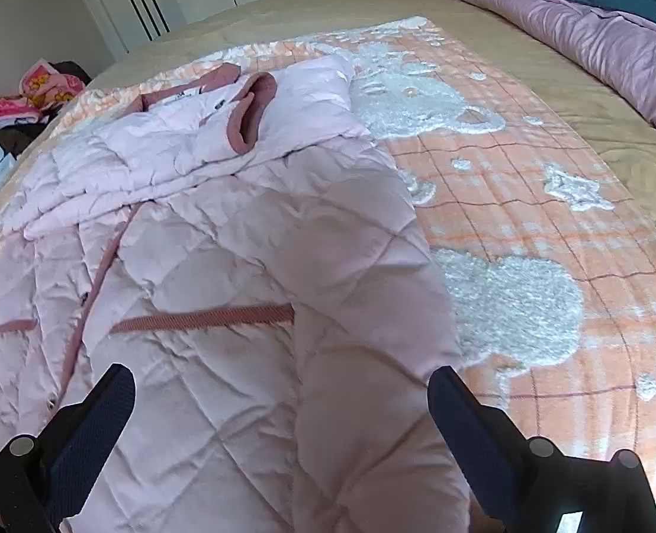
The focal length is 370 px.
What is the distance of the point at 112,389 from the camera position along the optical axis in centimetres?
8.5

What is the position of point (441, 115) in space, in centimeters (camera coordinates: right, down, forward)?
(13.2, -16.8, 37.0)

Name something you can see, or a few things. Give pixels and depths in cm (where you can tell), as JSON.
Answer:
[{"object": "orange checked blanket", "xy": [550, 234], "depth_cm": 23.7}, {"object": "bed", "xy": [640, 175]}]

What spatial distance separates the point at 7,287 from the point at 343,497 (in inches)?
16.88

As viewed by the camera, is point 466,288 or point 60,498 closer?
point 60,498

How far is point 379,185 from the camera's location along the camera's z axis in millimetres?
262

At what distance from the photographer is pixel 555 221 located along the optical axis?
0.803 feet

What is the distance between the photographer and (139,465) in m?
0.160

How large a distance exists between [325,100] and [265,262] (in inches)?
8.17

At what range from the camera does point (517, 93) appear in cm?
38.8

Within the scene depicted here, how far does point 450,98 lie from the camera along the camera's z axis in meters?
0.399

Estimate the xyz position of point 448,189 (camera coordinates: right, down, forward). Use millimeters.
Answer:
(104, -65, 294)

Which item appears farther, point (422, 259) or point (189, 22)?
point (189, 22)

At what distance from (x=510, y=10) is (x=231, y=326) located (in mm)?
840

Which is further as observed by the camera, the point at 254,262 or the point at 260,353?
the point at 254,262

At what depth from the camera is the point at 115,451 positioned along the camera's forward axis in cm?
16.7

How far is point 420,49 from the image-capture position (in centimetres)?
53.1

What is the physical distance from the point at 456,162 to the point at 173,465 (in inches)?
12.75
